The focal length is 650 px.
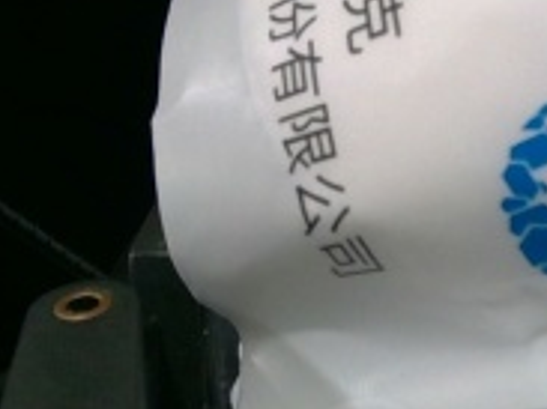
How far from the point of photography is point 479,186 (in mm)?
55

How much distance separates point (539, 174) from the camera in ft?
0.173

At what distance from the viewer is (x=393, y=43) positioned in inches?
2.22

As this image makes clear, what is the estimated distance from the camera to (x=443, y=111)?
55 millimetres

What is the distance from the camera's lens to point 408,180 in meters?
0.057

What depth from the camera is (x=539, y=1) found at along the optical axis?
50mm

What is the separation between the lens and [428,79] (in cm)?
5.5

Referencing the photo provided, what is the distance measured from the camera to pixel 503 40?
0.052m

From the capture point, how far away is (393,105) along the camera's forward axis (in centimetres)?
5.7
